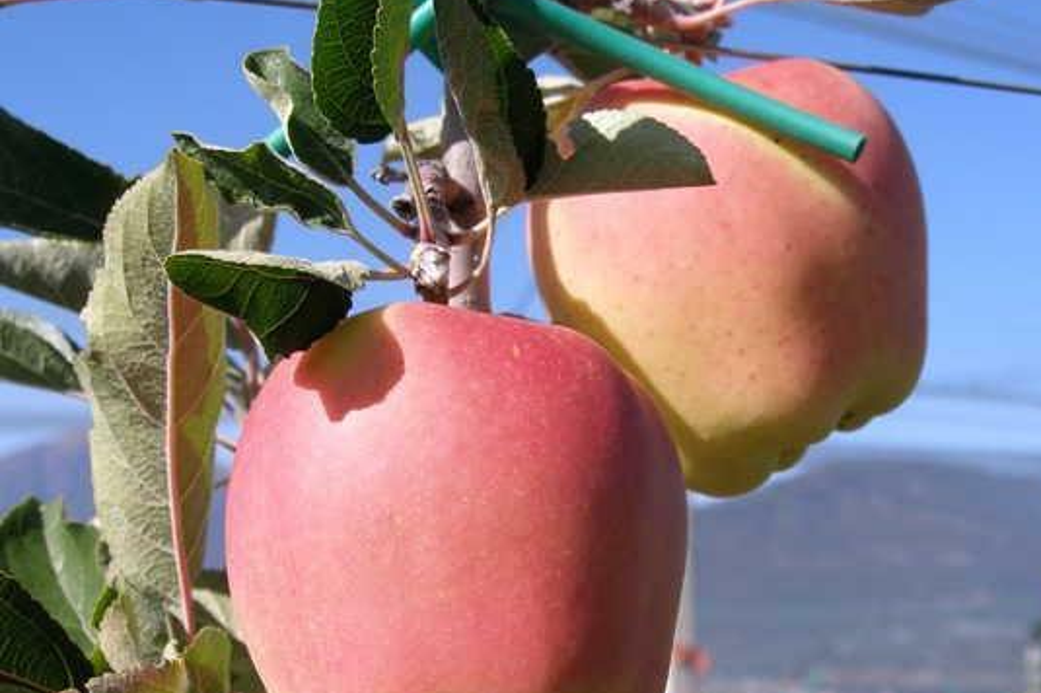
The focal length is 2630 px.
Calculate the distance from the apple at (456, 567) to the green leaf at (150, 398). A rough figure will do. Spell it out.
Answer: Eight centimetres.
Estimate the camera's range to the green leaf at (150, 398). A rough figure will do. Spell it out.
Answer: Forty-six centimetres.
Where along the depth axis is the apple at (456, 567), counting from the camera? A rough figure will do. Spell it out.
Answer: Forty centimetres.
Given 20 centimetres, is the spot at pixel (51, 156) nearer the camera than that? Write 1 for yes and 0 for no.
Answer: 0
